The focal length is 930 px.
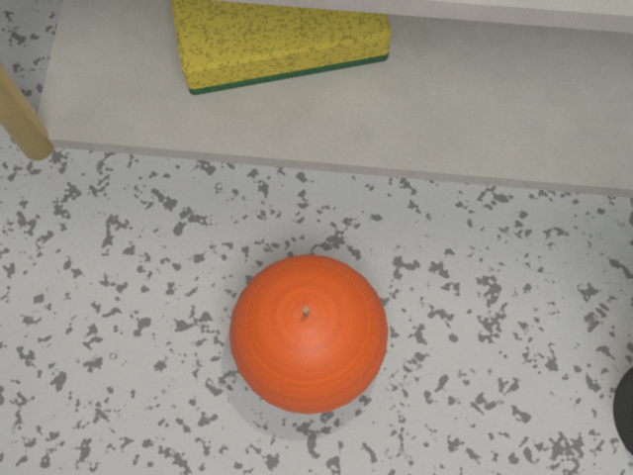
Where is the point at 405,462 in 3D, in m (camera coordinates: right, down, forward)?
(0.043, 0.109, 0.453)

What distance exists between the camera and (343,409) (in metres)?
0.462

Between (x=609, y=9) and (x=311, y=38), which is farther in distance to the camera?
(x=311, y=38)

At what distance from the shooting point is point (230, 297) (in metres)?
0.482

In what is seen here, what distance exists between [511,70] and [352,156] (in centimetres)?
10.1

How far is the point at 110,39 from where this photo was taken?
521mm

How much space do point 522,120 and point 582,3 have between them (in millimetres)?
161

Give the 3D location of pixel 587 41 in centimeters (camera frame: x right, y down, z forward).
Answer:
(15.0, -10.8, 51.3)

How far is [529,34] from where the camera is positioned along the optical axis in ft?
1.692

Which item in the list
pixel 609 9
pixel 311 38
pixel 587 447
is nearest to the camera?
pixel 609 9

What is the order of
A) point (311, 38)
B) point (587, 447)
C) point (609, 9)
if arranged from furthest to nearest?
point (311, 38) → point (587, 447) → point (609, 9)

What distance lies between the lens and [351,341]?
0.409 metres

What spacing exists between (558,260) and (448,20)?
0.483 feet

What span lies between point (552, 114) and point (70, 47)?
0.267 metres

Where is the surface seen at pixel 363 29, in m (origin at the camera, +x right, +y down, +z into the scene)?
(0.025, -0.109, 0.487)

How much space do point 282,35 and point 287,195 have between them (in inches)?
3.31

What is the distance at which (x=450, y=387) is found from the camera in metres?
0.464

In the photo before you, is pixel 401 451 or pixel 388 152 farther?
pixel 388 152

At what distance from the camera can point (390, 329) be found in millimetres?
475

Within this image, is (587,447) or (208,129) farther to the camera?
(208,129)

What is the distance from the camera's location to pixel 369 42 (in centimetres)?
48.9

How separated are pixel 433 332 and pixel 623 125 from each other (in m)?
0.152

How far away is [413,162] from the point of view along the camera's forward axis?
49.2 cm
